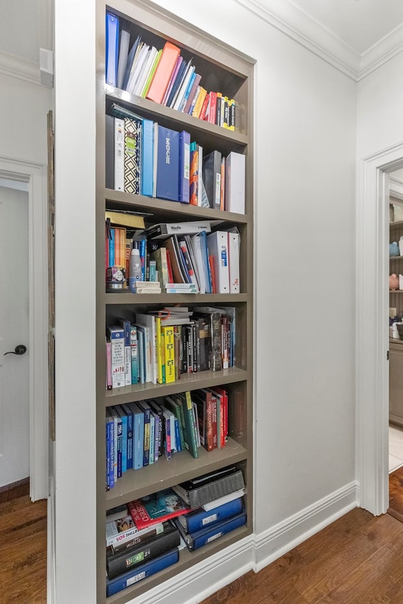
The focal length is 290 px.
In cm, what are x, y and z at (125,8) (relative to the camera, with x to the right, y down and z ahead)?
(-27, -106, 103)

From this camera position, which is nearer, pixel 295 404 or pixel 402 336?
pixel 295 404

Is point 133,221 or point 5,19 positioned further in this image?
point 5,19

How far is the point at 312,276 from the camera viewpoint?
1.53 m

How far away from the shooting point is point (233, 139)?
50.6 inches

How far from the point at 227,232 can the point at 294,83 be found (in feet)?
2.82

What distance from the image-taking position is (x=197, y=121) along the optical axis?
3.90 feet

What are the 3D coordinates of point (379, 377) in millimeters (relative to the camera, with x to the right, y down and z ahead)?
(1047, 443, 1679)

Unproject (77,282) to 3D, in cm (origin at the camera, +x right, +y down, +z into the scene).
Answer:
(-41, -6, 95)

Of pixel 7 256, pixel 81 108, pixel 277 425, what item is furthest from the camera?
pixel 7 256

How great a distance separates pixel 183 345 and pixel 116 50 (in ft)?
3.86

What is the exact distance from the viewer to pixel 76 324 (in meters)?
0.95

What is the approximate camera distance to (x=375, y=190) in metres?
1.64

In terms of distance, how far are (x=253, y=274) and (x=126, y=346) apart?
0.65 m

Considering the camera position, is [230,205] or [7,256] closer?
[230,205]

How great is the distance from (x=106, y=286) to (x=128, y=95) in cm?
70

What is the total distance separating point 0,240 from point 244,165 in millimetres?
1612

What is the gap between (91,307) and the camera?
971mm

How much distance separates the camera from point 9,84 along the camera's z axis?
5.49 ft

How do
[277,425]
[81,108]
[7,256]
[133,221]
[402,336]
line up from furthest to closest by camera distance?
[402,336] → [7,256] → [277,425] → [133,221] → [81,108]

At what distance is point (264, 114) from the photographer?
1.33 meters

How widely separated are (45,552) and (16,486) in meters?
0.69

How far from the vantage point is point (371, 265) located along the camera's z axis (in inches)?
65.8
